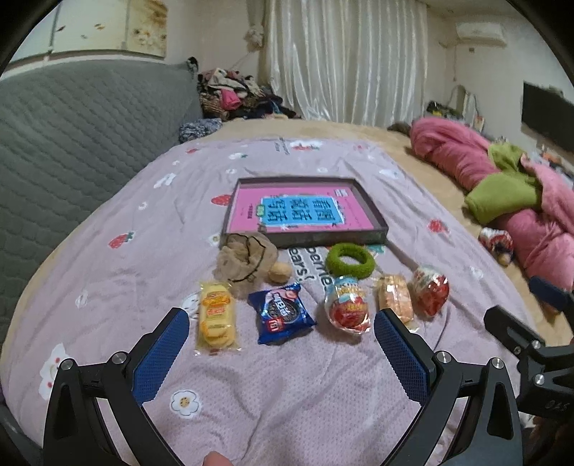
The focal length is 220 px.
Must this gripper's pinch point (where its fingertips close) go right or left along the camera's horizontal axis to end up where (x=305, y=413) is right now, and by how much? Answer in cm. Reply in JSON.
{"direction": "right", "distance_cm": 2.2}

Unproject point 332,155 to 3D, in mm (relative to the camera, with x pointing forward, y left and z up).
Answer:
(762, -179, 336)

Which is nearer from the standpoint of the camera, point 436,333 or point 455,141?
point 436,333

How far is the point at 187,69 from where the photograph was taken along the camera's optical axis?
47.82 inches

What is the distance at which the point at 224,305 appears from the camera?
258 mm

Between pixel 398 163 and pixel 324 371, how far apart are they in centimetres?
81.1

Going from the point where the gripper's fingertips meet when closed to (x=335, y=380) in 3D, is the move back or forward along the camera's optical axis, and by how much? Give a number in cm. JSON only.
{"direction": "forward", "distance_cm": 6.9}

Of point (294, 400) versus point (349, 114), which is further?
point (349, 114)

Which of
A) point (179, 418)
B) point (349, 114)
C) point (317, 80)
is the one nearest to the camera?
point (179, 418)

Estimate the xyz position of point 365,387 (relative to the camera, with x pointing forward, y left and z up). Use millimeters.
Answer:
(190, -87, -152)

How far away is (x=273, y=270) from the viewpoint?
317mm

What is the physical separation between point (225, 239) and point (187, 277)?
0.091 meters

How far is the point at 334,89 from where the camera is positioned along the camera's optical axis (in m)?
2.115

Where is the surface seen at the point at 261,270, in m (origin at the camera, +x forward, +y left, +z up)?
(0.292, 0.029, -0.032)

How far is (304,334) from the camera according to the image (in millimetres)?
255

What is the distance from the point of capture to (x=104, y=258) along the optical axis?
1.078 ft

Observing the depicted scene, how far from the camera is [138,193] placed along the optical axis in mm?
538

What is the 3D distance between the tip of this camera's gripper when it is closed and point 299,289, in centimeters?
16.7

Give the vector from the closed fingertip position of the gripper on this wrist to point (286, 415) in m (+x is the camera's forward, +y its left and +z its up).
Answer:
(0.041, -0.003, -0.134)

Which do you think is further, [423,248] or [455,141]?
[455,141]

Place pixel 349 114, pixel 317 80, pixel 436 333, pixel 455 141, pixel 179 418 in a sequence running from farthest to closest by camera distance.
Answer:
1. pixel 349 114
2. pixel 317 80
3. pixel 455 141
4. pixel 436 333
5. pixel 179 418

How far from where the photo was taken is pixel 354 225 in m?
0.439

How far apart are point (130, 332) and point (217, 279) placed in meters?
0.157

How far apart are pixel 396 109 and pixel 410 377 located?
332.8 centimetres

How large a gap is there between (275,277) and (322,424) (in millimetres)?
209

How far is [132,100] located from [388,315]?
1150mm

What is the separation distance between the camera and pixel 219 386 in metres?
0.196
